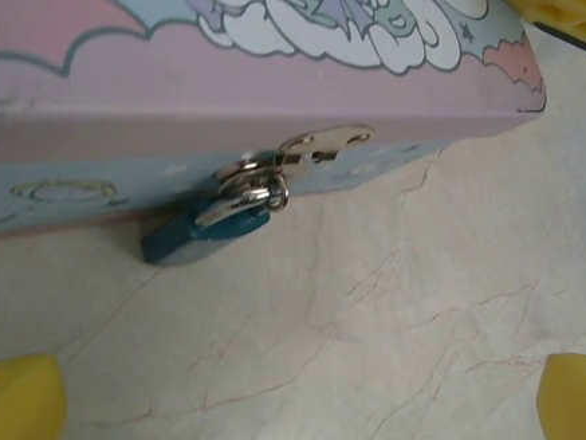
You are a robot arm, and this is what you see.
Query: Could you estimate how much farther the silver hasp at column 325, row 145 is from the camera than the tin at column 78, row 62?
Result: 0.047 m.
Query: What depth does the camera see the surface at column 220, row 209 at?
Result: 0.114 m.
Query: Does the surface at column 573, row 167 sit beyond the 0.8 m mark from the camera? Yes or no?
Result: No.
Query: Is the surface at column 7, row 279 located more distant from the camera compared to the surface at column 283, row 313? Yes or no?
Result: No.
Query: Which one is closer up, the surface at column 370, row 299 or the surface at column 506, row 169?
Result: The surface at column 370, row 299.
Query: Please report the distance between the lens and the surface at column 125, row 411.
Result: 0.126 m.
